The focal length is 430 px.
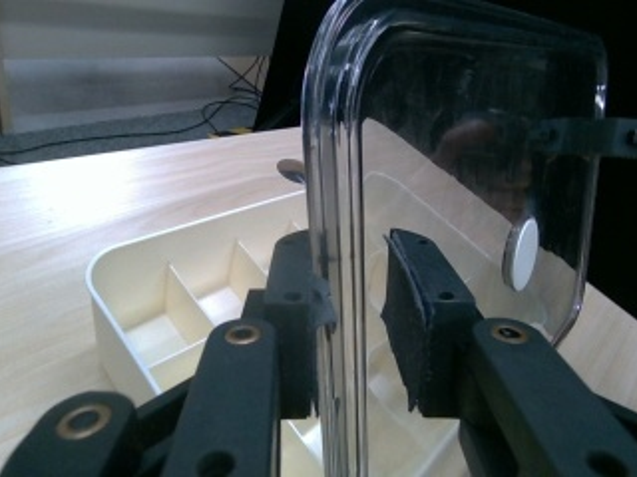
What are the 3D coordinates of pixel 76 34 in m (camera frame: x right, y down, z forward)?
(-0.745, -0.629, 1.307)

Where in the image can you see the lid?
[446, 150]

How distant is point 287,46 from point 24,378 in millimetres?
1344

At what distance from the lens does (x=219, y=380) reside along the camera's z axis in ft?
0.199

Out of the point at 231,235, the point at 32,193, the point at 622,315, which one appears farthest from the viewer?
the point at 622,315

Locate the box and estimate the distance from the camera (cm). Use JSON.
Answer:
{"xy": [176, 299], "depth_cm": 29.4}

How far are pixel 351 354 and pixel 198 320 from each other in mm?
211

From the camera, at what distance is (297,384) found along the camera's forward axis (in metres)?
0.080

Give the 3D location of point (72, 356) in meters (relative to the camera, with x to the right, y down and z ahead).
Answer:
(-0.158, 0.076, 0.274)

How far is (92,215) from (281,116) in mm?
1208

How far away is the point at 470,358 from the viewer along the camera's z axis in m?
0.071

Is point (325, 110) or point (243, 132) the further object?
point (243, 132)

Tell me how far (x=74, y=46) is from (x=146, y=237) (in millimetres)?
1384

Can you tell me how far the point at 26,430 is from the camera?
23.6cm

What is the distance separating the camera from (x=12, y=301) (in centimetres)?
28.7

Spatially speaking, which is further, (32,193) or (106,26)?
(106,26)

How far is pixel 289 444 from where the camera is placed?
0.798 feet

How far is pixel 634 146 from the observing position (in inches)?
11.22

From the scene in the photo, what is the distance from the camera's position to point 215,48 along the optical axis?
1.702 metres
